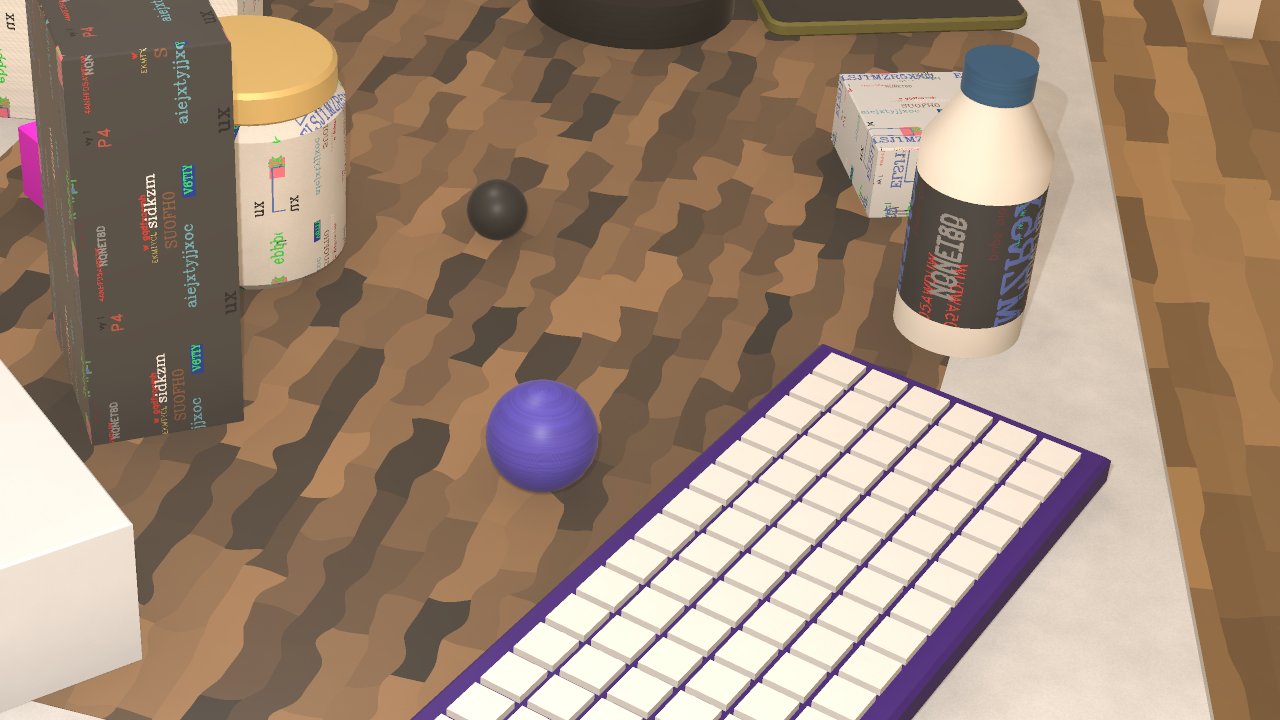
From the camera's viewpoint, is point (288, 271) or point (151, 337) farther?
point (288, 271)

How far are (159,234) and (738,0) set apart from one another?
19.24 inches

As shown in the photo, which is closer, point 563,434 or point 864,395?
point 563,434

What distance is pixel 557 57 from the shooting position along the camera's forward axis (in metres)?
1.182

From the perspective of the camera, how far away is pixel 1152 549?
0.881 metres

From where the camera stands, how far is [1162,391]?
8.448 ft

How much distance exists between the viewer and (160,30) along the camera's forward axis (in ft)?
2.680

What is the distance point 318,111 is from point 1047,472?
1.085ft

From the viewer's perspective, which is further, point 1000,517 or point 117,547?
point 1000,517

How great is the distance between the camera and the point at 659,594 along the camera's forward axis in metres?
0.813

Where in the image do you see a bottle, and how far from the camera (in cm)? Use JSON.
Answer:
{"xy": [976, 211], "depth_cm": 94.0}

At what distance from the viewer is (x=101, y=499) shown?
2.514ft

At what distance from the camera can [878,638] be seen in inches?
31.56

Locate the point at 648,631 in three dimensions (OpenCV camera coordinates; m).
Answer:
(0.003, 0.093, 0.796)

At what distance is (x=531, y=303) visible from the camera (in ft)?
3.254

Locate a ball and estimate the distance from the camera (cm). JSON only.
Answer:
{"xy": [497, 209], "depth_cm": 101.4}

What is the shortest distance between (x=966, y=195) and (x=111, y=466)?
35.4 centimetres

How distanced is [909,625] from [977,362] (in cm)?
19.6

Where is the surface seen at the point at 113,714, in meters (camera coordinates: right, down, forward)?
(-0.175, 0.118, 0.769)
